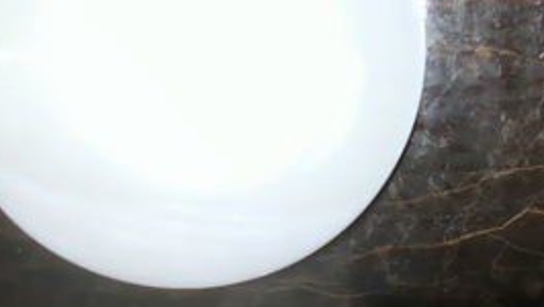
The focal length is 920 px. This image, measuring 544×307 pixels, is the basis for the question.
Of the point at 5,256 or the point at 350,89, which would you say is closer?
the point at 350,89

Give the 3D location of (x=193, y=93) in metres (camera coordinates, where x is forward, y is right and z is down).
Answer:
(0.421, -0.035, -0.027)

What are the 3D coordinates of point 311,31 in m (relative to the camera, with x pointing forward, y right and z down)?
(0.412, 0.018, -0.054)

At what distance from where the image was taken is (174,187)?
0.419 meters

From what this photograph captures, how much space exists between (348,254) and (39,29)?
0.558 feet

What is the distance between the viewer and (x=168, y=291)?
0.433m

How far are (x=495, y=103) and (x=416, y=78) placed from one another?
50 mm

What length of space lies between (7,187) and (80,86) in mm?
54

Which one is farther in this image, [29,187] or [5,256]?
[5,256]

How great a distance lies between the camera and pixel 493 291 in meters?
0.418

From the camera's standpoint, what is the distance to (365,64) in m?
0.404

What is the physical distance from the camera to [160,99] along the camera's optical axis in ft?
1.386

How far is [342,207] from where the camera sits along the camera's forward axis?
0.394 meters

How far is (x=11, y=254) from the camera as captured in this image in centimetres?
44.0

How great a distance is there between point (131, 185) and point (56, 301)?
68 millimetres

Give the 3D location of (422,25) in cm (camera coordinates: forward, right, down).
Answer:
(38.9, 6.4, -5.4)

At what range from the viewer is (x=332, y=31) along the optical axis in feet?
1.345

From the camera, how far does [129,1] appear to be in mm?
423

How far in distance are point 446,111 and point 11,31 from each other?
0.640 feet
